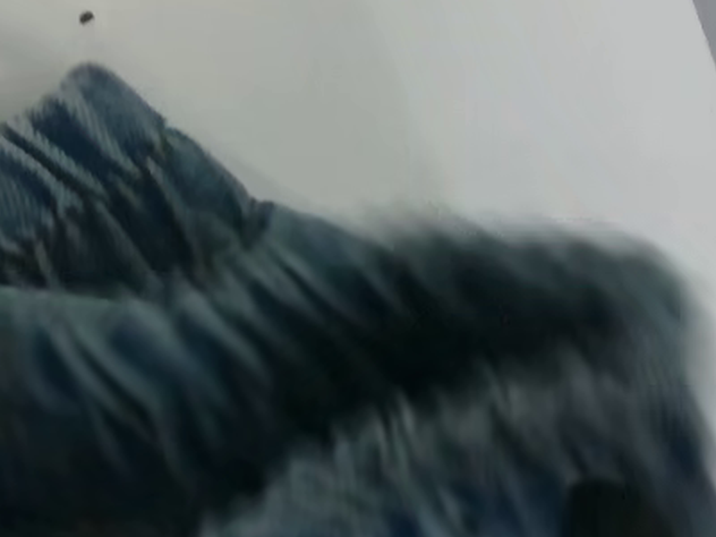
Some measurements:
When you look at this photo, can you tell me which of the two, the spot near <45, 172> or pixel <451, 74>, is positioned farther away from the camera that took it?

pixel <451, 74>

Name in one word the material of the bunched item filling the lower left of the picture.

Denim

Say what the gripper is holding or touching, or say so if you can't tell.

Can't tell; no gripper clearly visible

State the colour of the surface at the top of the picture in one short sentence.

The surface is a pale greyish white.

